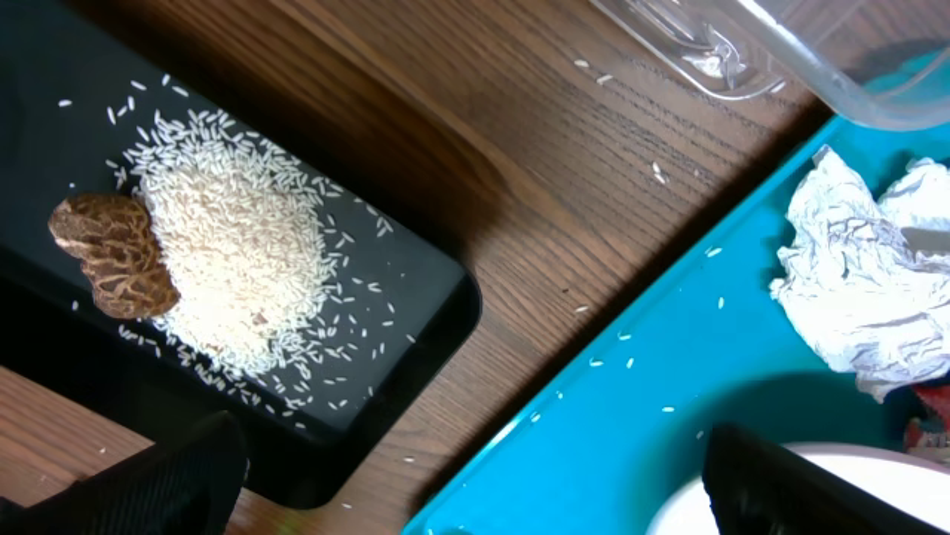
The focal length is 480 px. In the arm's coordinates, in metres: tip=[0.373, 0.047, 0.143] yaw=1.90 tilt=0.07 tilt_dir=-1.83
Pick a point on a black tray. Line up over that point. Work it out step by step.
Black tray: at (64, 61)
Where the gripper would land: (494, 214)
Offset right in the image: about -0.194 m
Offset up in the image: about 0.066 m
Image right, in the arm's axes = (cos(yaw), sin(yaw)) = (cos(1.90), sin(1.90)) = (-0.323, 0.946)
Image up, in the arm's axes = (-sin(yaw), cos(yaw)) = (-0.946, -0.323)
Move = offset right * image right + offset up * image up = -0.194 * (-0.323, 0.946) + 0.066 * (-0.946, -0.323) = (0.000, -0.205) m
Target = tip + move = (0.373, 0.047) + (0.000, -0.205) = (0.373, -0.158) m
Distance to move = sqrt(0.000^2 + (-0.205)^2) = 0.205 m
Lined up before the move (within 0.02 m)? 0.205 >= 0.02, so no
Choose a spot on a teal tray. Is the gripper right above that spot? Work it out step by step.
Teal tray: at (585, 462)
Where the gripper would land: (494, 214)
Offset right in the image: about 0.059 m
Offset up in the image: about -0.154 m
Image right, in the arm's axes = (cos(yaw), sin(yaw)) = (cos(1.90), sin(1.90)) = (-0.323, 0.946)
Image up, in the arm's axes = (-sin(yaw), cos(yaw)) = (-0.946, -0.323)
Move = offset right * image right + offset up * image up = 0.059 * (-0.323, 0.946) + (-0.154) * (-0.946, -0.323) = (0.127, 0.106) m
Target = tip + move = (0.373, 0.047) + (0.127, 0.106) = (0.500, 0.153) m
Distance to move = sqrt(0.127^2 + 0.106^2) = 0.165 m
Lined up (within 0.02 m)? 0.165 >= 0.02, so no
